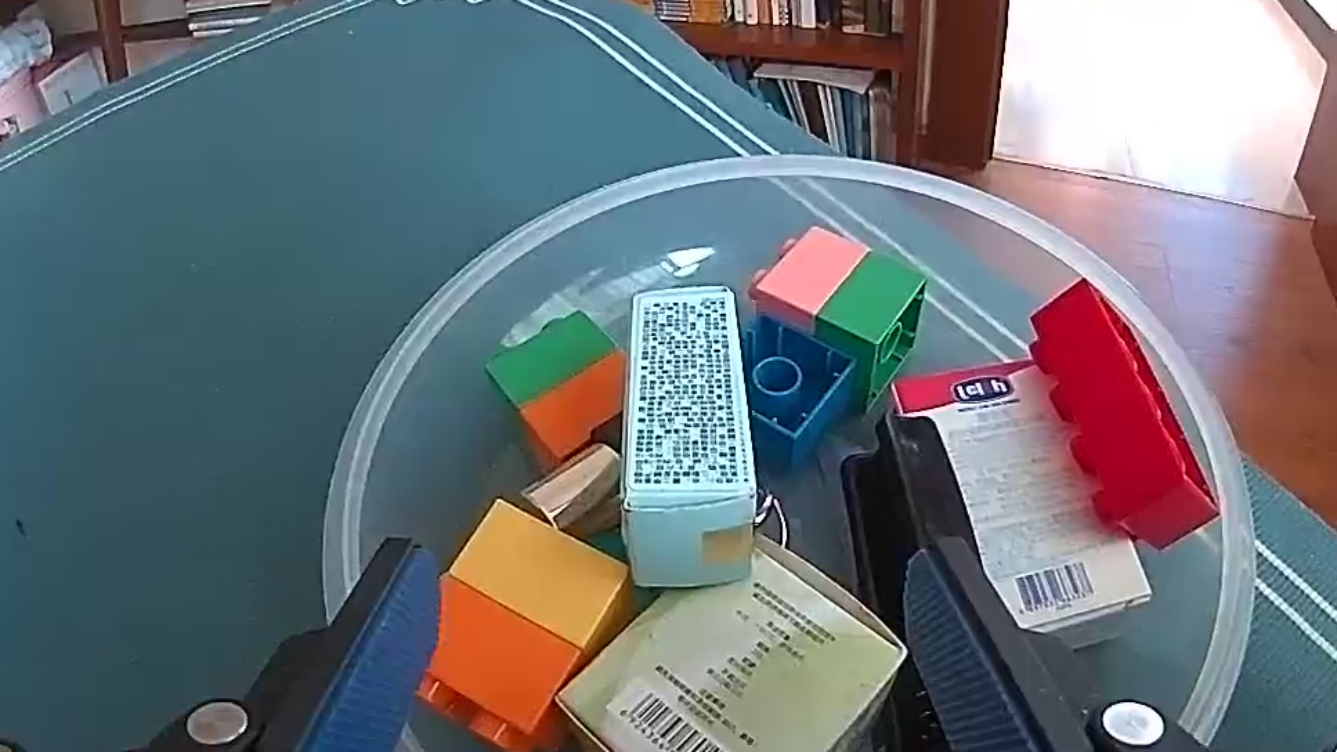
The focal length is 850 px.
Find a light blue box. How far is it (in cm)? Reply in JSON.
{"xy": [689, 431], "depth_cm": 15.3}
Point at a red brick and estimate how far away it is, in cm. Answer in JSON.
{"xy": [1124, 418], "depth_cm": 17.6}
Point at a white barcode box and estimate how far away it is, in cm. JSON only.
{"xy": [1027, 502], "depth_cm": 18.1}
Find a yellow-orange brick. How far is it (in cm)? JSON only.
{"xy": [530, 619], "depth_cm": 15.2}
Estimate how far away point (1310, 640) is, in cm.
17.0
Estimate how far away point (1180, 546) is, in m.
0.17
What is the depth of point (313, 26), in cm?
49.4
